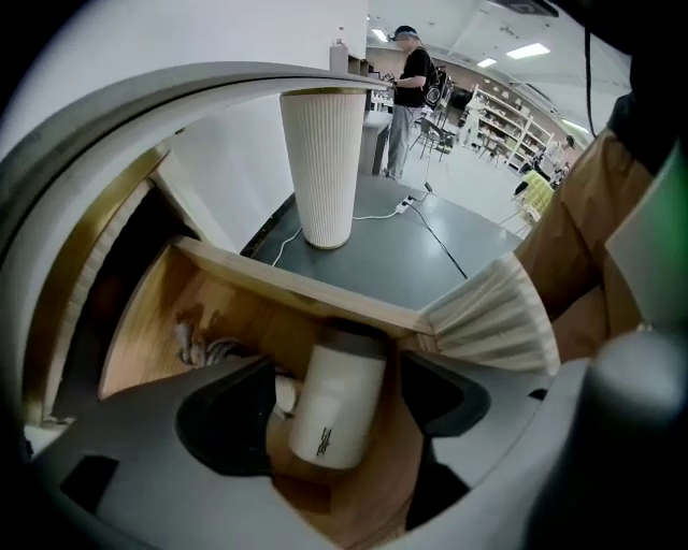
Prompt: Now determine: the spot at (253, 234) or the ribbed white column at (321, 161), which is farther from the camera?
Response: The spot at (253, 234)

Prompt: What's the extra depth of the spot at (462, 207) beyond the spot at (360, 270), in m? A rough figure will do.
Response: 0.31m

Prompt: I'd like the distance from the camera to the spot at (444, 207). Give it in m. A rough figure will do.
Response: 1.11m

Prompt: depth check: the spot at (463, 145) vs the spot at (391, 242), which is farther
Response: The spot at (463, 145)

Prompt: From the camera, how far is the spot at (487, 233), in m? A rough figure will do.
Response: 0.99m

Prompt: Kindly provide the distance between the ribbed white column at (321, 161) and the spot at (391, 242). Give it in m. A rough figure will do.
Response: 0.59m

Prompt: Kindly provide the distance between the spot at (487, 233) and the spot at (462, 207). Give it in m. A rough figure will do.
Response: 0.30m

